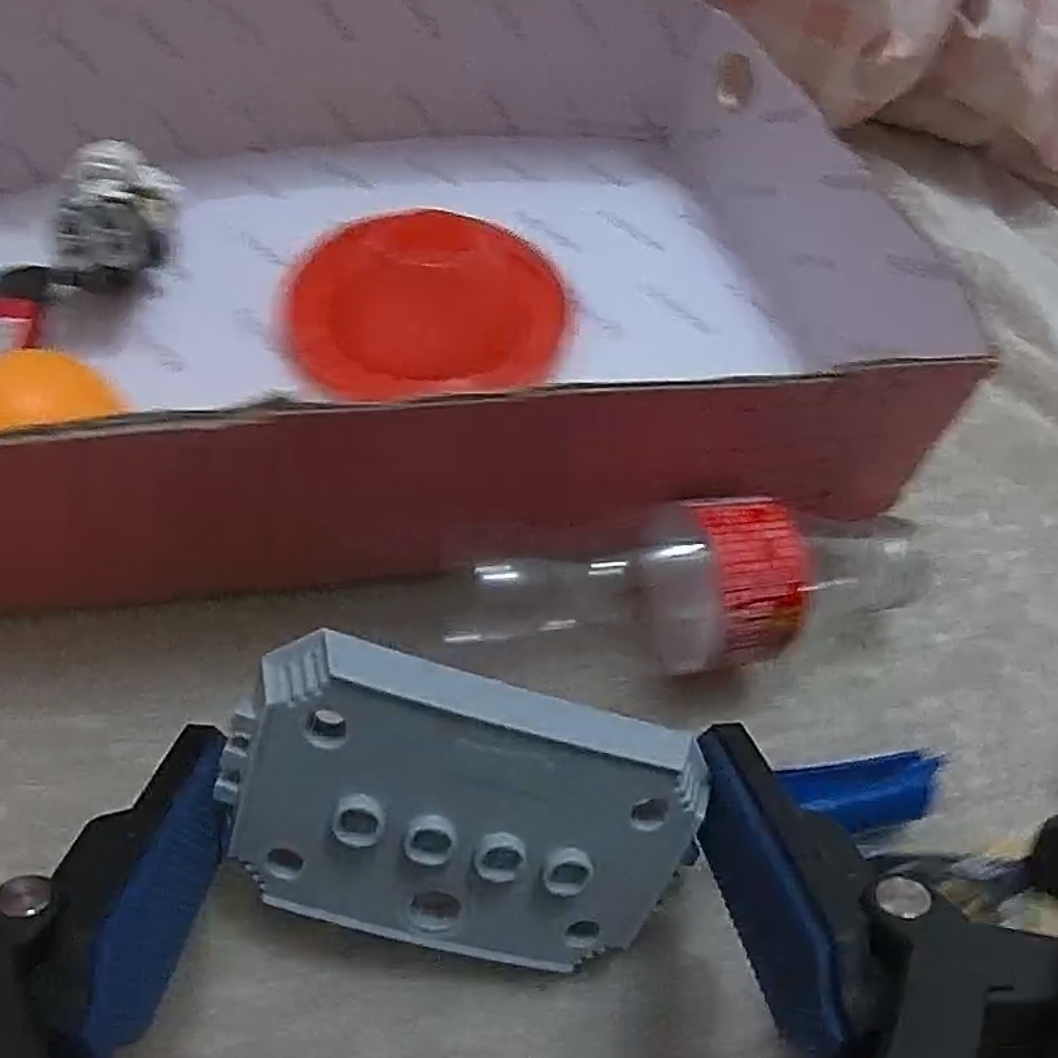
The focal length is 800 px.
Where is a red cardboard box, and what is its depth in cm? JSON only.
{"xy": [525, 57], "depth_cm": 22.2}
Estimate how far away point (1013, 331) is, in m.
0.220
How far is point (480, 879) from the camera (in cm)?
10.4
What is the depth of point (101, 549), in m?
0.126
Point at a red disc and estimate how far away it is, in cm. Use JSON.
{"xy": [403, 303], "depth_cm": 17.0}
